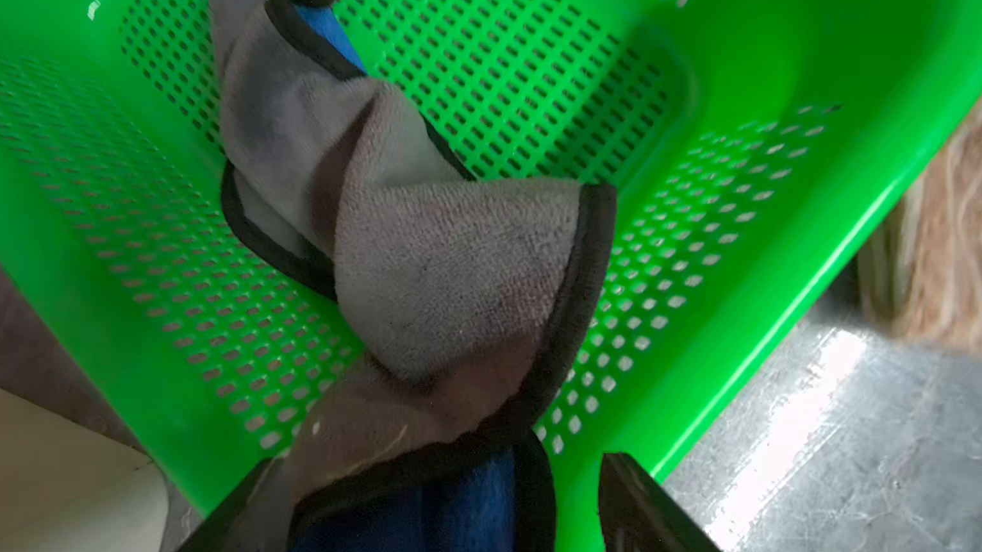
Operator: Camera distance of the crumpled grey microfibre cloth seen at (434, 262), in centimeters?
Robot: From the lens, the crumpled grey microfibre cloth seen at (434, 262) is about 13.4 cm away.
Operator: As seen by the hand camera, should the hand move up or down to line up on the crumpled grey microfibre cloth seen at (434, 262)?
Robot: Pointing the TCP at the crumpled grey microfibre cloth seen at (434, 262) means moving it in the image up.
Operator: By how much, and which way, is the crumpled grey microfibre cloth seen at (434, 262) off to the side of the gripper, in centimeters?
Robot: The TCP must translate sideways to align with the crumpled grey microfibre cloth seen at (434, 262), by 0.4 cm left.
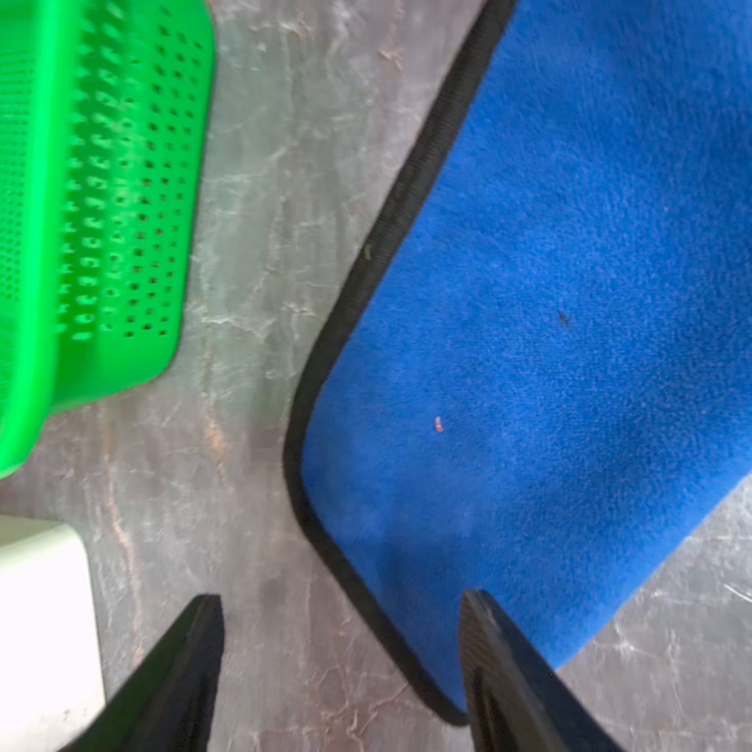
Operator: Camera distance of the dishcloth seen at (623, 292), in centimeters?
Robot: From the lens, the dishcloth is about 13.8 cm away.
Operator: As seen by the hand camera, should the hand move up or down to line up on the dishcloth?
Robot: Pointing the TCP at the dishcloth means moving it in the image up.
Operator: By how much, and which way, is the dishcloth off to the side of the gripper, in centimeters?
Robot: The TCP must translate sideways to align with the dishcloth, by 9.3 cm right.
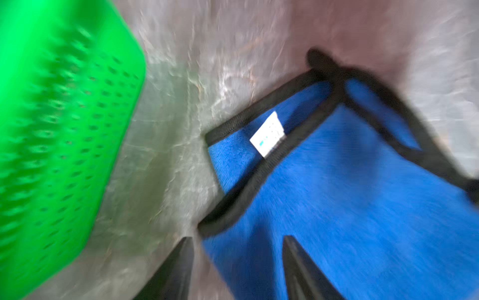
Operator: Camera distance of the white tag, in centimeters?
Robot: From the lens, the white tag is about 12.1 cm away.
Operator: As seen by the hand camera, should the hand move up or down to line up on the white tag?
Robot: Pointing the TCP at the white tag means moving it in the image up.
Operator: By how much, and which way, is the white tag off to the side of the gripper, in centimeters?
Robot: The TCP must translate sideways to align with the white tag, by 2.2 cm right.
